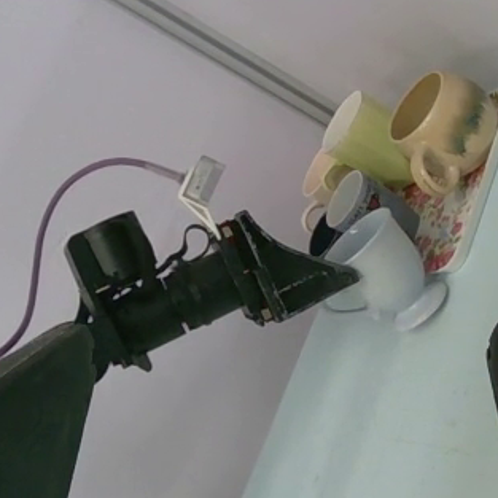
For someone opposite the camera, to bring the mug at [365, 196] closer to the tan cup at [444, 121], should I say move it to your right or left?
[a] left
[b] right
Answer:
a
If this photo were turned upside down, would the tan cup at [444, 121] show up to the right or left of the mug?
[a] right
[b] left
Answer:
b
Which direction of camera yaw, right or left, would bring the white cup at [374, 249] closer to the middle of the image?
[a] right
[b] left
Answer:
a
